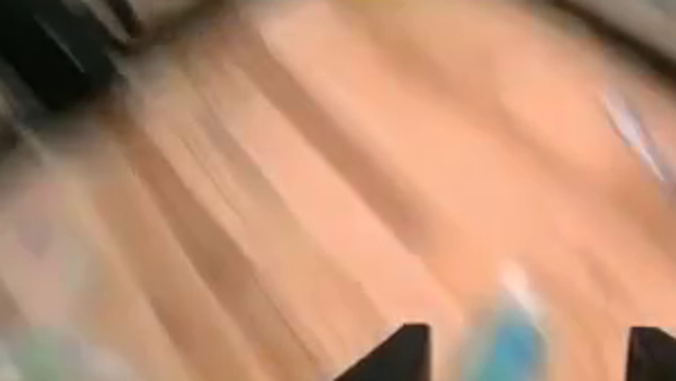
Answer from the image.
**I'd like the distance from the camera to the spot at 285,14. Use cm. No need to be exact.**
75

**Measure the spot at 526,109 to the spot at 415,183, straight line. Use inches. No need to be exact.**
4

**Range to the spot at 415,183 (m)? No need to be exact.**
0.56

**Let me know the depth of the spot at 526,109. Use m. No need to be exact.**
0.56

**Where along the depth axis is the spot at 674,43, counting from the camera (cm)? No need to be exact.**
53

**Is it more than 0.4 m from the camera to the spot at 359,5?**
yep

